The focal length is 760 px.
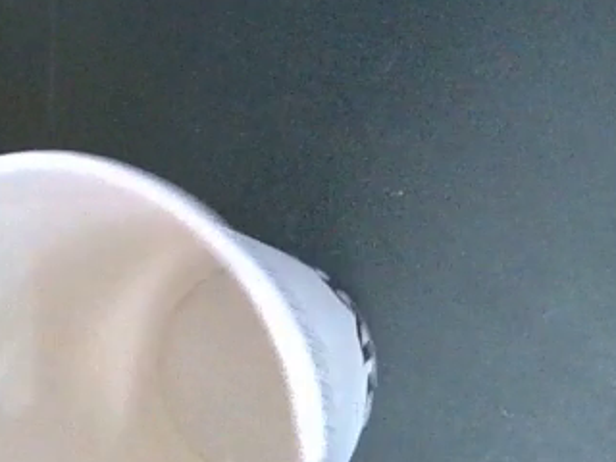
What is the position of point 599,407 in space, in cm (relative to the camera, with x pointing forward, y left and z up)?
(20.1, -7.8, -4.7)

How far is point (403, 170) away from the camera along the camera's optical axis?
0.690 feet

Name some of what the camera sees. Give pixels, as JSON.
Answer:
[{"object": "cup", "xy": [62, 424]}]

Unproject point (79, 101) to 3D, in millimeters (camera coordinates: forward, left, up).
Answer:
(228, 69, 39)

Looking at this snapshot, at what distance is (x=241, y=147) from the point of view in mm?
219

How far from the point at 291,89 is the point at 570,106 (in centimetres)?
7.6

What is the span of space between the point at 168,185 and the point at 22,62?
0.201 feet

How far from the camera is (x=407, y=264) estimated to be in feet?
0.69

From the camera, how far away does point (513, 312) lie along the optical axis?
0.20 m

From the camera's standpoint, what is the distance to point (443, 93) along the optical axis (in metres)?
0.21

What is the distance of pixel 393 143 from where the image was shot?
21.1cm

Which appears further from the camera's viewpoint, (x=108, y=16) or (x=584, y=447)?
(x=108, y=16)

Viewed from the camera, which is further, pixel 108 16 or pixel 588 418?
pixel 108 16

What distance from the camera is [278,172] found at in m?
0.22

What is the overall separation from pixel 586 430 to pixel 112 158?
15.5cm

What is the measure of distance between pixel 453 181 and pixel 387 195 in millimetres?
18

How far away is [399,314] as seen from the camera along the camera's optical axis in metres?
0.21
